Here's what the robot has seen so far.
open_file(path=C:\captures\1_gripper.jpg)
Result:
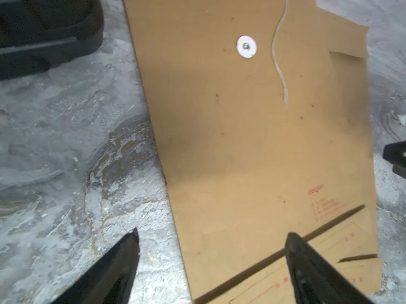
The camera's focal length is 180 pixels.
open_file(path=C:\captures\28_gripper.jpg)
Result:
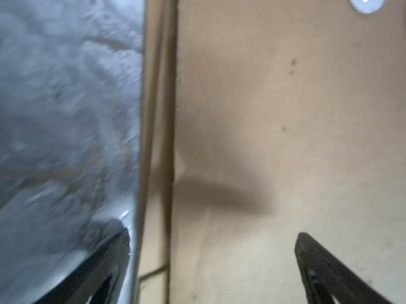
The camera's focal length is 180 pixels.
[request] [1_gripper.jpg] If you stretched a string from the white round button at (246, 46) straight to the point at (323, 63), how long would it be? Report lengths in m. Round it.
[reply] 0.12 m.
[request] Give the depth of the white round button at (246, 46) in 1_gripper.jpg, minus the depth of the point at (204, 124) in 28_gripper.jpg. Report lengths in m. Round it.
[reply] 0.09 m.
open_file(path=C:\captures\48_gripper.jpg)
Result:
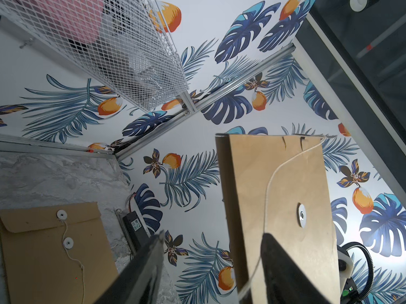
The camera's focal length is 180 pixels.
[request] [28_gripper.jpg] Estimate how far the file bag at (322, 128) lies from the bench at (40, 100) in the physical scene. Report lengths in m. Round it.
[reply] 0.15 m.
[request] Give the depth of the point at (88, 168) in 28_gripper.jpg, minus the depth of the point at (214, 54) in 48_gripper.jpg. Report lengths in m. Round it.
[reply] -0.49 m.
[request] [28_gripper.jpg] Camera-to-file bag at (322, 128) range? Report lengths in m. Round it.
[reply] 0.12 m.
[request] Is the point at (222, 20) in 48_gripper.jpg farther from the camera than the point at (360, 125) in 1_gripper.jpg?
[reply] Yes.
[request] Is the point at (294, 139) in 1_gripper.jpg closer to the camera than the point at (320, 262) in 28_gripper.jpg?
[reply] No.
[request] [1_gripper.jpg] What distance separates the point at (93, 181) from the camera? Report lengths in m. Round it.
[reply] 0.16 m.
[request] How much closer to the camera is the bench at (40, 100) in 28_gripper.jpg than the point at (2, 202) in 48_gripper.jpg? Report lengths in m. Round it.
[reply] 0.29 m.
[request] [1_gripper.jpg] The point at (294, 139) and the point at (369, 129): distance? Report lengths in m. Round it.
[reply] 0.13 m.
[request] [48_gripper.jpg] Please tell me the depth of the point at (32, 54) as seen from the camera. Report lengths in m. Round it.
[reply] 0.31 m.
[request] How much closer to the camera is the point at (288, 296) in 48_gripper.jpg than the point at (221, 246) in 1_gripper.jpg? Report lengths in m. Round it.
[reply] 0.12 m.
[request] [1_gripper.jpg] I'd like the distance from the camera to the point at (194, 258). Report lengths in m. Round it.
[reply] 0.17 m.
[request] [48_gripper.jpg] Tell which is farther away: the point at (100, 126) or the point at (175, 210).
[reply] The point at (175, 210).
